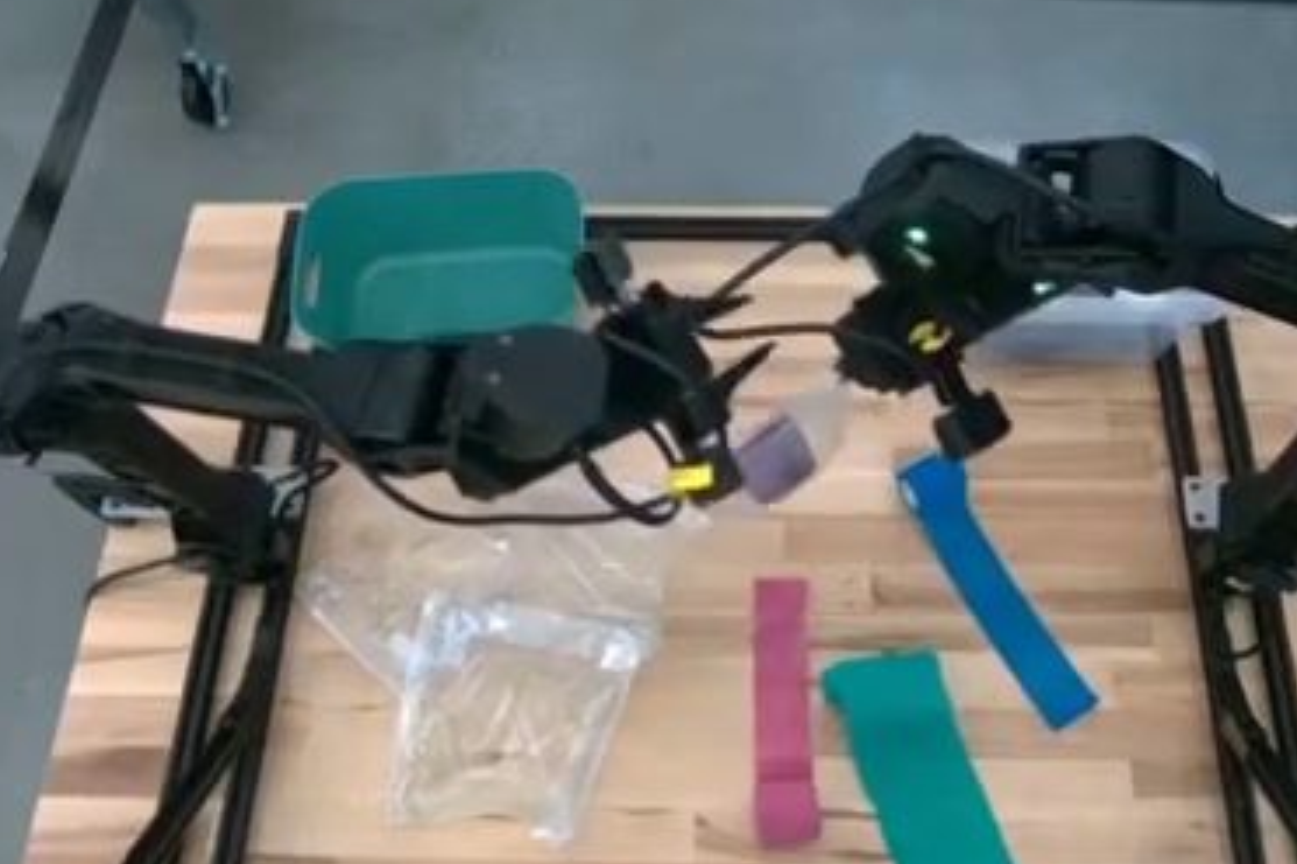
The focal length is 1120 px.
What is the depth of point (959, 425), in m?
0.702
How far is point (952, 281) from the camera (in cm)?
67.0
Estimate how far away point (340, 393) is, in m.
0.634
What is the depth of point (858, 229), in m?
0.712
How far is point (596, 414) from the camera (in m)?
0.662
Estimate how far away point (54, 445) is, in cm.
68.2
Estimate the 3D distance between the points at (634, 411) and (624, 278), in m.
0.087
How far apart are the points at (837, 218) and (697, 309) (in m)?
0.107
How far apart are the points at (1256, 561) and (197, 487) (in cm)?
85.2
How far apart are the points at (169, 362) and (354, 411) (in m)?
0.114
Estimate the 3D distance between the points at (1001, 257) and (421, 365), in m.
0.339
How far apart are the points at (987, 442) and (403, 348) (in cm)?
36.1
